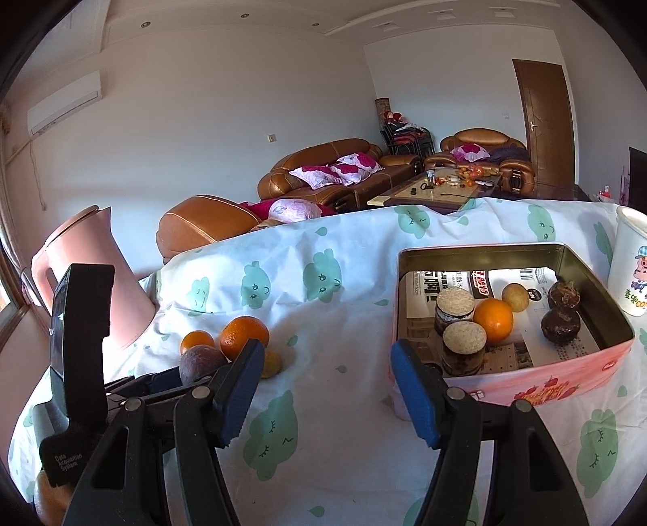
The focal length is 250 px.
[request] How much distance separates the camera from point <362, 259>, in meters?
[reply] Approximately 0.272m
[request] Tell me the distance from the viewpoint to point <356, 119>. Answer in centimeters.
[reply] Approximately 338.1cm
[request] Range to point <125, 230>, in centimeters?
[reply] Approximately 161.7cm
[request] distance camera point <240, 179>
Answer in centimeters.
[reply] Approximately 236.9cm
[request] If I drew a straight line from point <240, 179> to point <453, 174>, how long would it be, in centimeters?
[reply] Approximately 208.9cm
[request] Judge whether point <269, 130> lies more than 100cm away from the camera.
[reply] Yes
